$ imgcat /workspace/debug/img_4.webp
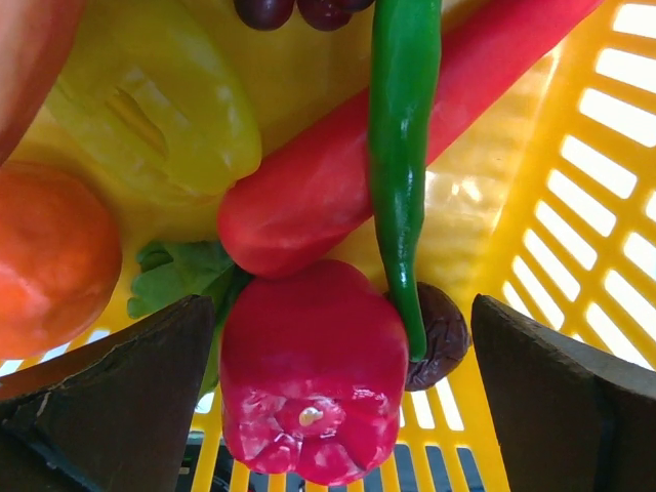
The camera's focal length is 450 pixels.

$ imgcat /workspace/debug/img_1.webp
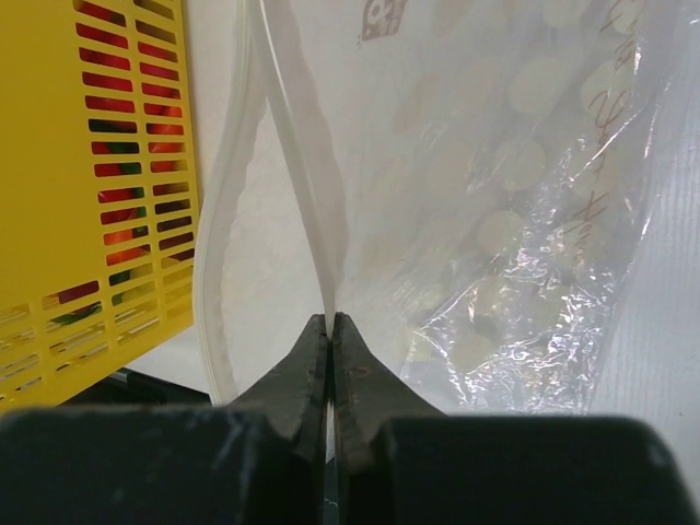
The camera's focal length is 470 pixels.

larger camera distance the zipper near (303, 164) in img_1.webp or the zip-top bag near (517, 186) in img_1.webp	The zipper.
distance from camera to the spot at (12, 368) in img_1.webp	26.4 centimetres.
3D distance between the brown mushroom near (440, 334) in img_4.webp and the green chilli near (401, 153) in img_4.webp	9.0 centimetres.
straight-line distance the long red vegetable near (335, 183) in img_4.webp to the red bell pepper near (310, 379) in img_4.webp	6.7 centimetres.
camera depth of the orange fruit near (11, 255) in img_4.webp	16.0 centimetres.
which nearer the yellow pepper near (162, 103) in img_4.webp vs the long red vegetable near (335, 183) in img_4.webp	The yellow pepper.
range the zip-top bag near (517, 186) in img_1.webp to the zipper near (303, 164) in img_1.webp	16.0 centimetres.
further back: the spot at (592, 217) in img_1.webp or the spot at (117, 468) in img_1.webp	The spot at (592, 217) in img_1.webp.
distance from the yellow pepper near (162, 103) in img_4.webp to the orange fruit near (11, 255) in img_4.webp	8.3 centimetres.
